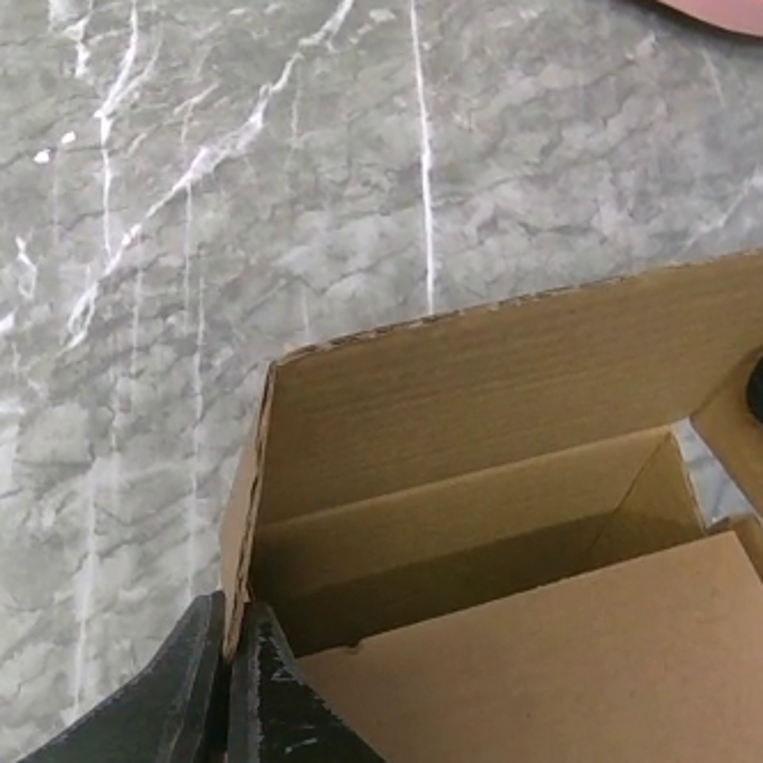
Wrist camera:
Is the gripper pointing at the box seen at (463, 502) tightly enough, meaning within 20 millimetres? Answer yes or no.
No.
